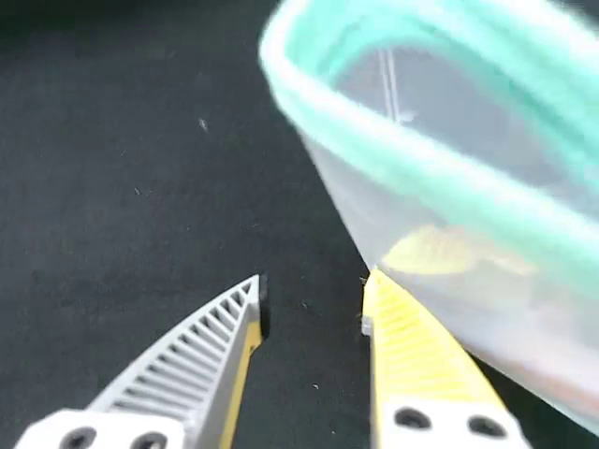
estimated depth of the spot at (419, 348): 0.095 m
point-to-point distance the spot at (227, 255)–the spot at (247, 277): 0.018 m
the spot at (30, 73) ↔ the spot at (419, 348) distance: 0.326 m
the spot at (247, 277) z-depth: 0.249 m
